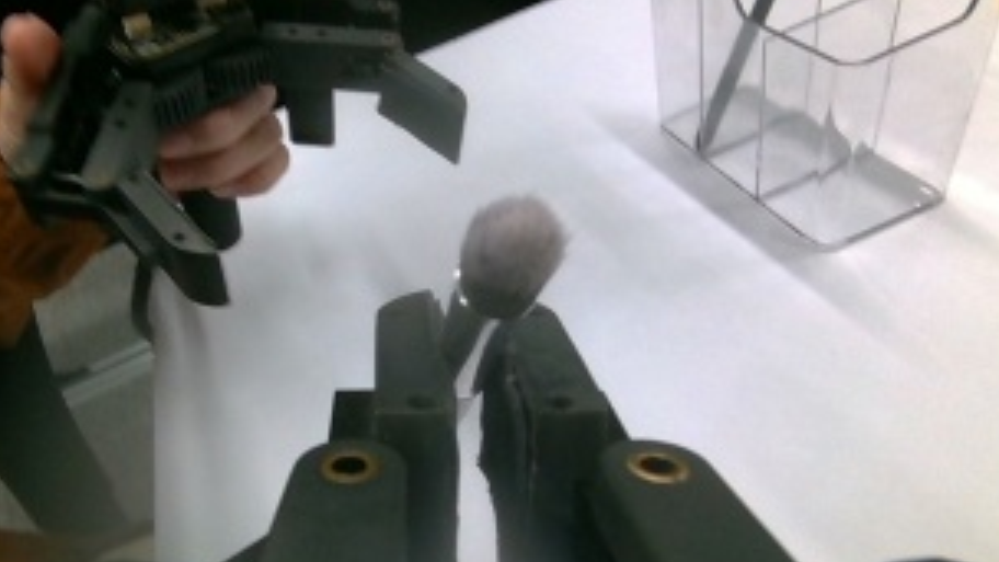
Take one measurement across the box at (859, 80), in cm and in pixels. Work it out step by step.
Physical size ≈ 13.0 cm
Endpoints: (658, 80), (980, 80)
Apparent size = 980 − 658 = 322 px
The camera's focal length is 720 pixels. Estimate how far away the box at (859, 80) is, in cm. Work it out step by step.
Distance = focal length × physical size / apparent size = 720 × 13.0 / 322 = 29.1 cm
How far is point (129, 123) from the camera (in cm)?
21.6
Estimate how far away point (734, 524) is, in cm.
6.3
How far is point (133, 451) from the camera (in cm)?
126.7
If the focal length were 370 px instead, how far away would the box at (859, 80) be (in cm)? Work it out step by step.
Distance = focal length × physical size / apparent size = 370 × 13.0 / 322 = 14.9 cm
